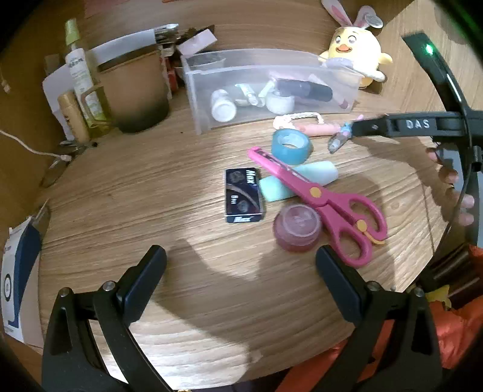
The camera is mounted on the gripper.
The true width of the dark card box located at 243,196 is 28 millimeters.
From the camera's viewpoint, the farther of the brown mug located at 133,90 and the mint eraser located at 320,173 is the brown mug.
Ranking the pink jar located at 297,228 and the dark card box located at 243,196 by depth, the farther comes out as the dark card box.
Between the dark card box located at 243,196 and the pink jar located at 297,228, the distance is 48 millimeters.
